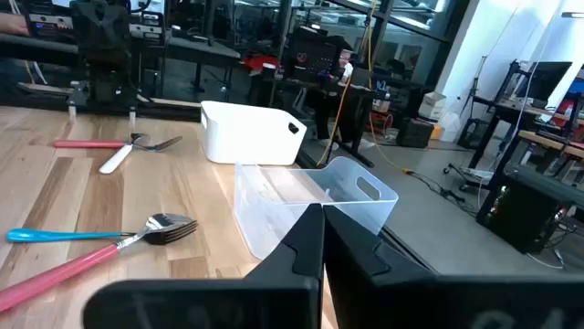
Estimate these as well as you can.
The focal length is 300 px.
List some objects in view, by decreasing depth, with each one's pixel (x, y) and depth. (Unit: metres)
white box: [432, 103], 5.051 m
black monitor: [547, 76], 3.310 m
black monitor: [309, 53], 2.394 m
black computer tower: [525, 209], 2.321 m
white plastic bin: [234, 133], 0.525 m
white plastic bin: [284, 222], 0.328 m
blue handled fork: [14, 235], 0.284 m

